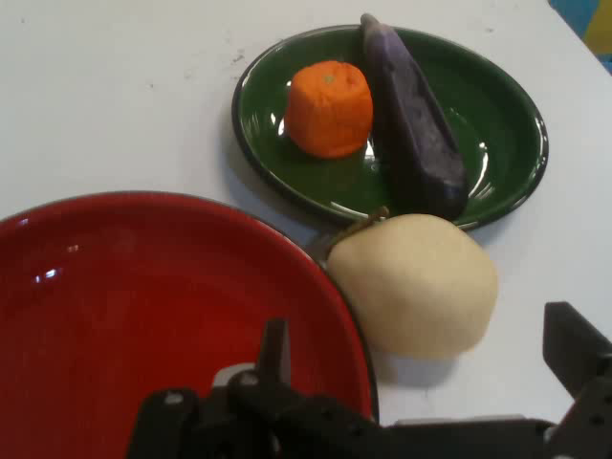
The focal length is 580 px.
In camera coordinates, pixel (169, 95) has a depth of 454 millimetres.
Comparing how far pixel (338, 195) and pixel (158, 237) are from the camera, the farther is pixel (338, 195).
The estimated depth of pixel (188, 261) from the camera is 343 millimetres.
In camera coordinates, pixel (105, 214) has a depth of 334 millimetres.
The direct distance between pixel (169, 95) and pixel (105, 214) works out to 155 millimetres.
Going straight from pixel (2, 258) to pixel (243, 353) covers 139 millimetres.
